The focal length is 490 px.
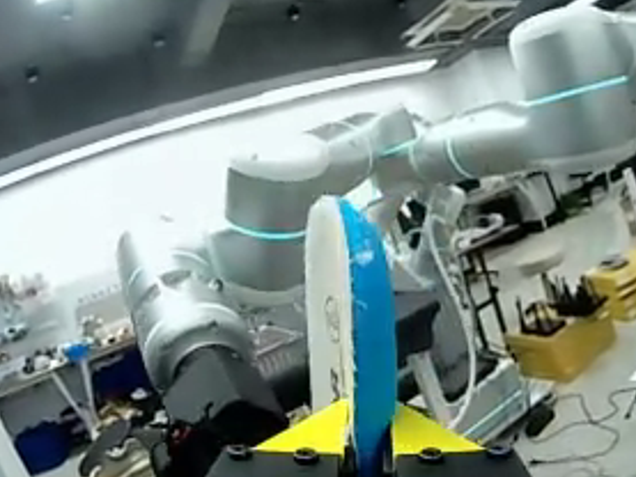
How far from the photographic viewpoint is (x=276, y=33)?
483.8cm

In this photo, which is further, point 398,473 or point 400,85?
point 400,85

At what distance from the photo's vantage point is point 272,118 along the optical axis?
511.4 centimetres

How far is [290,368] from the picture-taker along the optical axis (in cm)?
128.4

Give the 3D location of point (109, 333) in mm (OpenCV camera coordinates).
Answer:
(-1958, 882, 4173)

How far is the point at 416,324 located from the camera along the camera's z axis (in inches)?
57.13

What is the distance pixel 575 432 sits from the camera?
1.598 meters

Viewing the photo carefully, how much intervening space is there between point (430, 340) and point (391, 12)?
491.9 centimetres

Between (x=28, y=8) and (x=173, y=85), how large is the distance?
1.759m

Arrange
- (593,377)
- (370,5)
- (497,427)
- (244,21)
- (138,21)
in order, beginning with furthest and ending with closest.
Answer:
1. (370,5)
2. (244,21)
3. (138,21)
4. (593,377)
5. (497,427)

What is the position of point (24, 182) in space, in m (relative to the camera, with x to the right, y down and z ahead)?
(-2.978, -0.539, 4.227)

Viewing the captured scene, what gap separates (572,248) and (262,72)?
3571 millimetres

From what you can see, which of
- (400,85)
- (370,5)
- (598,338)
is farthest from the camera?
(400,85)

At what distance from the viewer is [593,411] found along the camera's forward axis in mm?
1670

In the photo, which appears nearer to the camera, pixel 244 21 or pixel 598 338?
pixel 598 338

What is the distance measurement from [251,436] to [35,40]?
430.3 cm

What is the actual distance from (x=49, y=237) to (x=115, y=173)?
93.8 cm

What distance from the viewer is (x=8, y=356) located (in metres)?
3.992

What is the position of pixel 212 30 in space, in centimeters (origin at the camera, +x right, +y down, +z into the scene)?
(-95.6, -179.7, 390.3)

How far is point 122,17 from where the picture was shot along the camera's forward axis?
3.686 meters

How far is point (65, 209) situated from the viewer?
14.297 feet

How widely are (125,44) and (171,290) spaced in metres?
4.528
